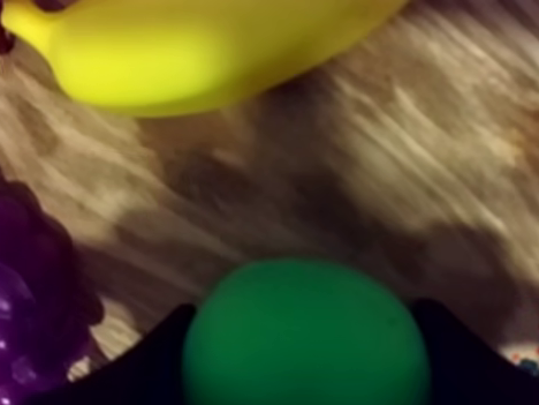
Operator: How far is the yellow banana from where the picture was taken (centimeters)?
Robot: 8cm.
